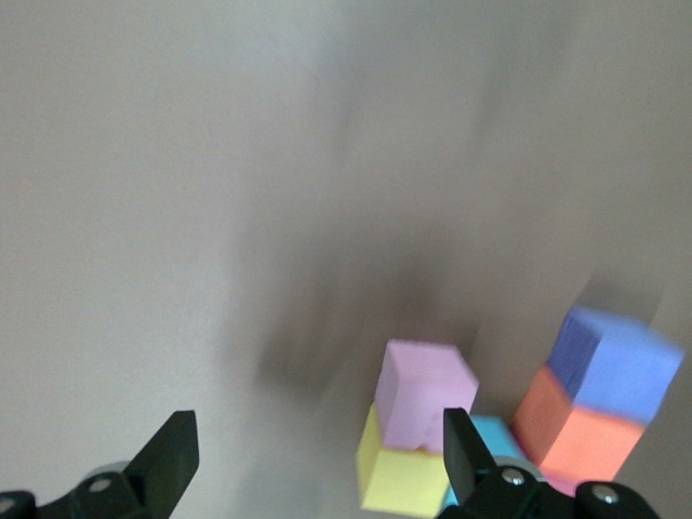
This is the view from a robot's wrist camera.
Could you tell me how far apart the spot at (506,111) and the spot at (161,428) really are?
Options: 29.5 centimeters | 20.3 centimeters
29.5 centimeters
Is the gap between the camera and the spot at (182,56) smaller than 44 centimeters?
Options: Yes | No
Yes
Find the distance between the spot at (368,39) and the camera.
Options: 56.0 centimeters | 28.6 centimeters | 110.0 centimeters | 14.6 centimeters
28.6 centimeters
